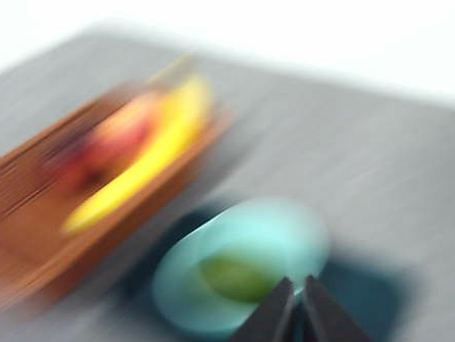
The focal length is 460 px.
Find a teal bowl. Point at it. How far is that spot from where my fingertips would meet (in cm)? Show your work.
Where the fingertips would meet: at (299, 291), depth ≈ 12.3 cm
Teal bowl: at (204, 292), depth ≈ 39.9 cm
Forward = object depth − fingertip depth = 39.9 − 12.3 = 27.6 cm
Right of the fingertips ≈ -8.0 cm
Down from the fingertips ≈ 6.7 cm
Total distance = √(forward² + right² + down²) = √(27.6² + (-8.0)² + 6.7²) = 29.5 cm
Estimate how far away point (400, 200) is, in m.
0.552
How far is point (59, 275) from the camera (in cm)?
41.1
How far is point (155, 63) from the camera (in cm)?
84.3
